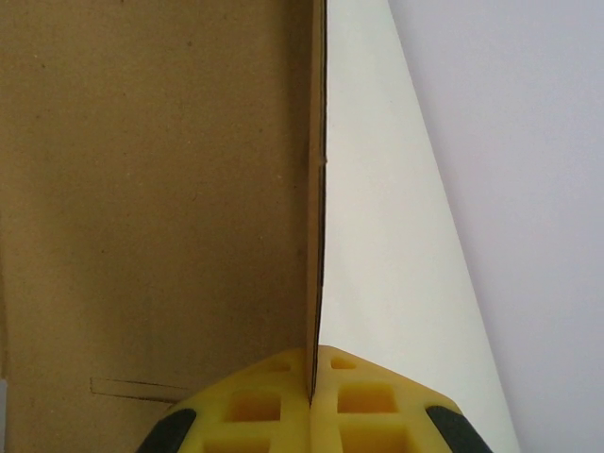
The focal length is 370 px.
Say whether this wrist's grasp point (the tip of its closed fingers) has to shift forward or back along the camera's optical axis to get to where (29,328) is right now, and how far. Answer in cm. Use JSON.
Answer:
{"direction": "forward", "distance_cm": 2.1}

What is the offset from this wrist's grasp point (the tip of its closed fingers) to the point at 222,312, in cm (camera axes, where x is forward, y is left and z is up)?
(1.2, 2.5, 1.1)

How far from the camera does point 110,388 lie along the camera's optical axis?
11.1cm

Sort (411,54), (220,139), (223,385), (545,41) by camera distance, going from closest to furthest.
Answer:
(223,385), (220,139), (545,41), (411,54)

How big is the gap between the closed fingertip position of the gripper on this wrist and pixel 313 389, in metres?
0.03

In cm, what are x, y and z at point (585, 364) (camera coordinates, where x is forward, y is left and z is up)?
(47.3, -36.5, -18.0)

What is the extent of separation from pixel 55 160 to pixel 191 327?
2.56 inches

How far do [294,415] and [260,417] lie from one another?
0.01 m

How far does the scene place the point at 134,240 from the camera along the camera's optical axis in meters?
0.11

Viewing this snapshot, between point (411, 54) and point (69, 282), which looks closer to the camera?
point (69, 282)

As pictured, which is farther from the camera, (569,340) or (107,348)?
(569,340)

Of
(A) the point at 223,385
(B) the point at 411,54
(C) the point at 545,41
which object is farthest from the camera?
(B) the point at 411,54

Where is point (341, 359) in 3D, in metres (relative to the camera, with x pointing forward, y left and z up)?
(0.083, -0.008, -0.030)

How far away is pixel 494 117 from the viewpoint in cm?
43.5

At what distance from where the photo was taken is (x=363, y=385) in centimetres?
7.1

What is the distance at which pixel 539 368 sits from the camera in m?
0.51

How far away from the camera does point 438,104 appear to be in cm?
46.6

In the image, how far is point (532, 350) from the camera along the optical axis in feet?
1.67

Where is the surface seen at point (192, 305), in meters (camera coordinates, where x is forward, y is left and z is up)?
(0.107, 0.032, -0.023)

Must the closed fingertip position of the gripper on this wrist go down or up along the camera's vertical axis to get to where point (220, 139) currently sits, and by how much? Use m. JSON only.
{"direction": "up", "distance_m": 0.060}

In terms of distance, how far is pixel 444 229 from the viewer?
1.568 feet

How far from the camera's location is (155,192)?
106 millimetres

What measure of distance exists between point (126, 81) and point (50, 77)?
0.03 metres

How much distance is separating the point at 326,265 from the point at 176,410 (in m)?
0.21

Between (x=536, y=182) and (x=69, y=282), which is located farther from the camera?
(x=536, y=182)

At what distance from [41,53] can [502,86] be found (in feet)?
1.47

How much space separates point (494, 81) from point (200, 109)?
42.6cm
